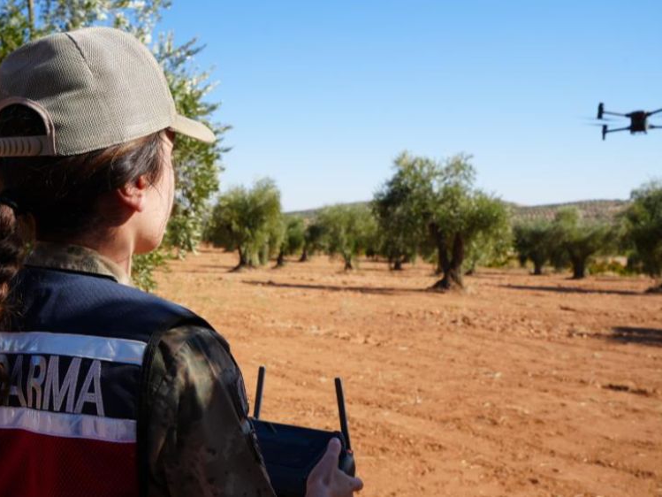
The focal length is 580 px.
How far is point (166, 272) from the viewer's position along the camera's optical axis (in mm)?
5975

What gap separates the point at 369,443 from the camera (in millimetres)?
6447

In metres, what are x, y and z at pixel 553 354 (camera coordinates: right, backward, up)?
(4.54, -12.07, -2.16)

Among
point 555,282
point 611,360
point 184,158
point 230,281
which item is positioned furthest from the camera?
point 555,282

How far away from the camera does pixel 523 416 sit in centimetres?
761

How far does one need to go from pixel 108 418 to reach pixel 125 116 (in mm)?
603

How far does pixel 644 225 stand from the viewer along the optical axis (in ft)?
103

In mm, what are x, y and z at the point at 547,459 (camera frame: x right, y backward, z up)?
(2263, -6183, -2207)

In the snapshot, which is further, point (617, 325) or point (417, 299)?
point (417, 299)

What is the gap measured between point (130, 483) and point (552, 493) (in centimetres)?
528

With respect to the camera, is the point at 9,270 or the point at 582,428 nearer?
the point at 9,270

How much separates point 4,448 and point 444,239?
27908mm

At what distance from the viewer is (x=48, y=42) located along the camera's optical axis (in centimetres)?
123

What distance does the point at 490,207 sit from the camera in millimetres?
27401

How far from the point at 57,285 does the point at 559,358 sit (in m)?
11.8

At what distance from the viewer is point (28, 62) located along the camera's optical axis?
4.02 feet

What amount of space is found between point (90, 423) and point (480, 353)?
11.6m

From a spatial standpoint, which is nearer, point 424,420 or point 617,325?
point 424,420

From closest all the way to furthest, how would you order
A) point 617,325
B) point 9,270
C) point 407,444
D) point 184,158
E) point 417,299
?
point 9,270
point 184,158
point 407,444
point 617,325
point 417,299

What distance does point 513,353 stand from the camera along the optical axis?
1203 cm

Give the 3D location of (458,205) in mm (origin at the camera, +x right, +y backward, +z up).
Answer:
(5937, -27476, 2002)

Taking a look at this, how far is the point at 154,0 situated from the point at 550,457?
6.07m

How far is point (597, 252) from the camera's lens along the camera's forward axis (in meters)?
48.1
